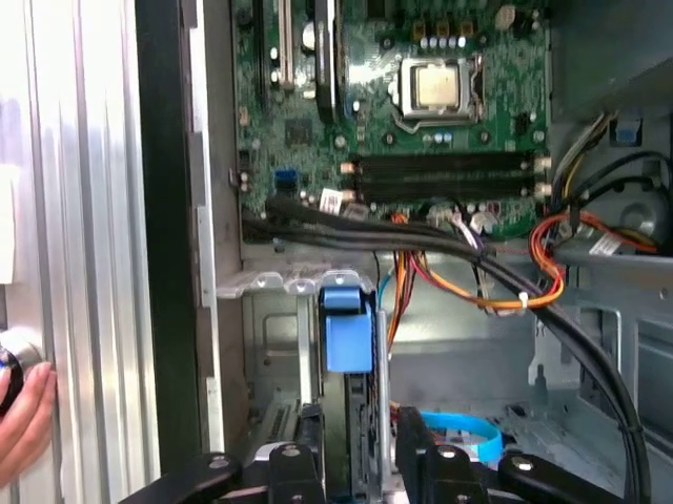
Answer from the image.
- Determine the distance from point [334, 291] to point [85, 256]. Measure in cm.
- About 26.4 cm
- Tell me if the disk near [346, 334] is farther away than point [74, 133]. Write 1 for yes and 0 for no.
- 0
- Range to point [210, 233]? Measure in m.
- About 0.181 m
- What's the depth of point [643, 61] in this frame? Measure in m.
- About 0.233 m
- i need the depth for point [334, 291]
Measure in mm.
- About 191 mm
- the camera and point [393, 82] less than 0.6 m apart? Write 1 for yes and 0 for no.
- 1
